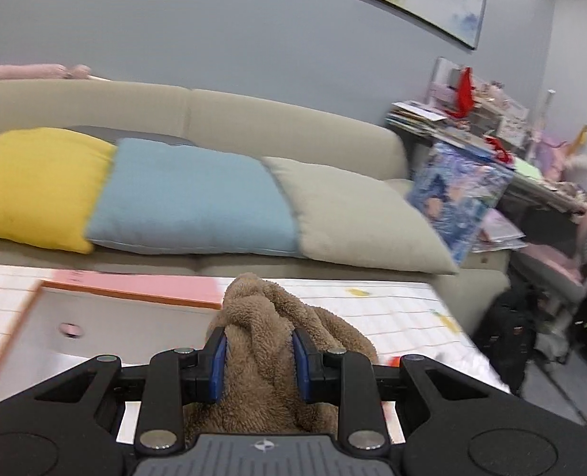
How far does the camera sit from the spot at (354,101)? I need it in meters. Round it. Approximately 1.6 metres.
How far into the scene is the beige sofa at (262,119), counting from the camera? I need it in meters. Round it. Approximately 1.3 metres.
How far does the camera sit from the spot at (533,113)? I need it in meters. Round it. Approximately 1.9 metres.
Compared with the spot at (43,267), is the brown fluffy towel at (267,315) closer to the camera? Yes.
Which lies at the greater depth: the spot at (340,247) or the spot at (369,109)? The spot at (369,109).
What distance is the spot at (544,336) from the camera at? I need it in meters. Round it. Approximately 1.3 metres.
